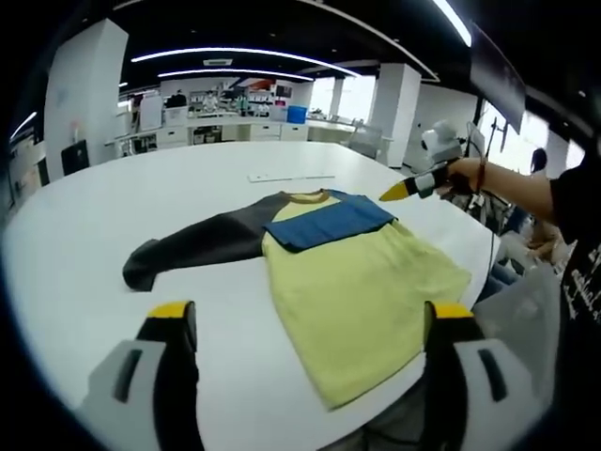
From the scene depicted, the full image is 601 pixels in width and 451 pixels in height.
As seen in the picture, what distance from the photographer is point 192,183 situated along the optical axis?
0.507 meters

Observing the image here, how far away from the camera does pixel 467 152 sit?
72.2 centimetres

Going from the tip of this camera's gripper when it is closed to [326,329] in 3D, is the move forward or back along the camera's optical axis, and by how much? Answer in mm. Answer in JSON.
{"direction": "forward", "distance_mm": 86}

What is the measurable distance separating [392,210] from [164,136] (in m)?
2.346

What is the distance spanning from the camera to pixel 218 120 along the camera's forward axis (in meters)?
2.292

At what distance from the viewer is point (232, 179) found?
0.552 meters

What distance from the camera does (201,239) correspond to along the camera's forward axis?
0.272 metres

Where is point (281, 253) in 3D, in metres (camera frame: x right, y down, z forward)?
(-0.043, 0.049, 0.314)

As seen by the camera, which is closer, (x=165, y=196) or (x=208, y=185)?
(x=165, y=196)

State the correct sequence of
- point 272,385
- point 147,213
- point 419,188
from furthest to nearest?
point 147,213 → point 419,188 → point 272,385

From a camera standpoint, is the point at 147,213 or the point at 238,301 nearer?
the point at 238,301

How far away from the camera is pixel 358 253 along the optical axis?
343 mm

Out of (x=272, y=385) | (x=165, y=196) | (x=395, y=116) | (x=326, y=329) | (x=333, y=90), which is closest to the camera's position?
(x=272, y=385)

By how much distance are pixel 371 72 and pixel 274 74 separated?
10.255 feet

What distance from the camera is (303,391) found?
143 millimetres

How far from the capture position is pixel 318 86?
5.626 metres

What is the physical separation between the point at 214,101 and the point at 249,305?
6.236 metres

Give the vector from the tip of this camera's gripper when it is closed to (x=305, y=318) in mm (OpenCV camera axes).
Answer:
(-1, 64, 97)

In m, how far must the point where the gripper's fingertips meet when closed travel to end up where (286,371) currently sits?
0.109

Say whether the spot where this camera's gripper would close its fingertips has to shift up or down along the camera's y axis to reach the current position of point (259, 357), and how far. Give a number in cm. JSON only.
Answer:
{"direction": "down", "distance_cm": 9.1}

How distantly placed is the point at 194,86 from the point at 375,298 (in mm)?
6832

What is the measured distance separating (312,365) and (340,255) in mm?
196

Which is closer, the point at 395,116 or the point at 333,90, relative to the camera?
the point at 395,116

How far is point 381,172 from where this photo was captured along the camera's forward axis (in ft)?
2.810

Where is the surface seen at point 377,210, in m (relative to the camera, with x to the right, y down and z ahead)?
(0.173, -0.030, 0.483)

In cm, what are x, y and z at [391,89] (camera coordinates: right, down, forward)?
(177.0, -284.4, 329.4)

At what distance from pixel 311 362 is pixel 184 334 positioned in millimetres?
156
